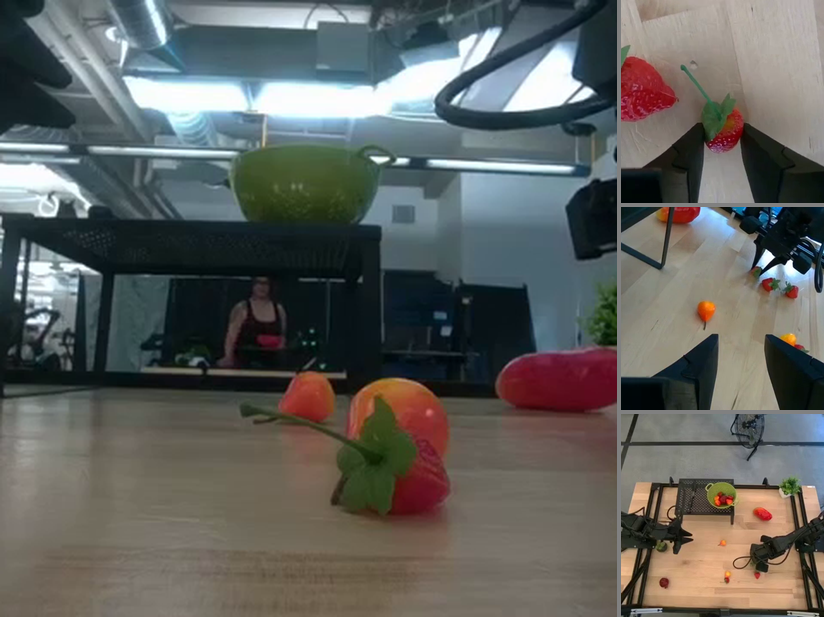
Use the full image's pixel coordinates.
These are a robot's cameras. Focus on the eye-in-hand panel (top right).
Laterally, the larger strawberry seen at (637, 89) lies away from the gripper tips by 1.6 inches to the left.
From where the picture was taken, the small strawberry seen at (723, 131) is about 3.7 inches away.
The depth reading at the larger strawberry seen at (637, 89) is 3.1 inches.
